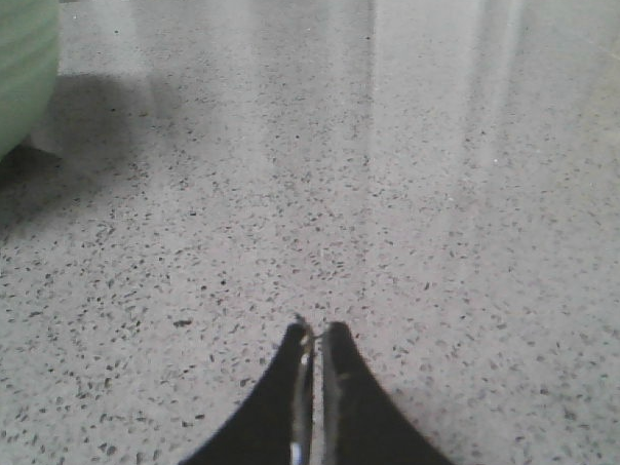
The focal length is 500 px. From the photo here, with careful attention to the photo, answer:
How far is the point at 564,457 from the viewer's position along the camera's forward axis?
0.137 meters

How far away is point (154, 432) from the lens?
5.79 inches

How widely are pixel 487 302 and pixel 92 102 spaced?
0.281 m

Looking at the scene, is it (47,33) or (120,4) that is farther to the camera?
(120,4)

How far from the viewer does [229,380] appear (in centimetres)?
16.0

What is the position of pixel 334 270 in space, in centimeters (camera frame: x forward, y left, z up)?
(19.8, -1.0, -1.5)

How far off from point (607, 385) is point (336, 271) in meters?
0.096

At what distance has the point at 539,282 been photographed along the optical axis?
0.189 meters

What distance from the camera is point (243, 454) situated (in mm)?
69

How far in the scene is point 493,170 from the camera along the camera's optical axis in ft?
0.823

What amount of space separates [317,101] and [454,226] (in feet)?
0.488

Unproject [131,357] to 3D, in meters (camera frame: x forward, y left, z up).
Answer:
(0.168, 0.059, -0.041)

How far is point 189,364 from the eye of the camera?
6.50 inches

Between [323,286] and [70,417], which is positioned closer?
[70,417]

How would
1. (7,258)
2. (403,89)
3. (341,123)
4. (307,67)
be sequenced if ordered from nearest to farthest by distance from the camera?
(7,258) → (341,123) → (403,89) → (307,67)

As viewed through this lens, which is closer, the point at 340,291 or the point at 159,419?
the point at 159,419

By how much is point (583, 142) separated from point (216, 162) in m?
0.197

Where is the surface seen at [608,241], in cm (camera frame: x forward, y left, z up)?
(20.5, -12.1, -0.4)

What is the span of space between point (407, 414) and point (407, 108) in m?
0.213

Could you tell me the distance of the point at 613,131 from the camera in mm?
278

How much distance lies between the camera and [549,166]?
0.253 metres

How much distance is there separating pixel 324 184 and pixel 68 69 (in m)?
0.257

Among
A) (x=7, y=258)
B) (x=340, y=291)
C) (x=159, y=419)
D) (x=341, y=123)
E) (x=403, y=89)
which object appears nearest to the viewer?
(x=159, y=419)
